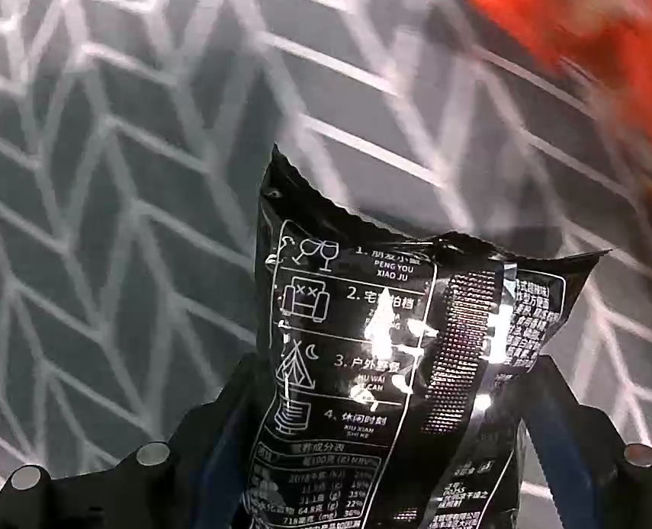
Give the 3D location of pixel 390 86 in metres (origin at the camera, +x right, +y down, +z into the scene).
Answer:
(0.020, -0.059, 0.146)

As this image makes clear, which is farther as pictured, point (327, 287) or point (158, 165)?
point (158, 165)

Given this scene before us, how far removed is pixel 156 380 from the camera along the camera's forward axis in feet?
0.510

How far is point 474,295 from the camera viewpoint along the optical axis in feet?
0.297

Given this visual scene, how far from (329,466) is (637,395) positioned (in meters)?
0.132

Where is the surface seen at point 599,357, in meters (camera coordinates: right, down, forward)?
(0.099, 0.036, 0.148)

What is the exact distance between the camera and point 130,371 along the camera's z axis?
0.510ft

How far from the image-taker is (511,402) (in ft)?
0.314

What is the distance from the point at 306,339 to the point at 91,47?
0.481 feet

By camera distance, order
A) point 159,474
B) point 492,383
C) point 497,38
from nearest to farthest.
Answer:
point 159,474 < point 492,383 < point 497,38

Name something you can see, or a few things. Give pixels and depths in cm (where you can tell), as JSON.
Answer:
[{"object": "orange snack packet", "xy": [634, 46]}, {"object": "black snack packet", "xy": [397, 397], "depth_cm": 9.1}]

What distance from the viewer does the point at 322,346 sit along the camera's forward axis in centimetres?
8.9

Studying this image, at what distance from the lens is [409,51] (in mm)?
145

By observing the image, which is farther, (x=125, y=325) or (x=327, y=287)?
(x=125, y=325)

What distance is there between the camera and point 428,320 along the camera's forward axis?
90 millimetres

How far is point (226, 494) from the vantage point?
0.082m

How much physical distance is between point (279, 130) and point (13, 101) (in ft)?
0.395
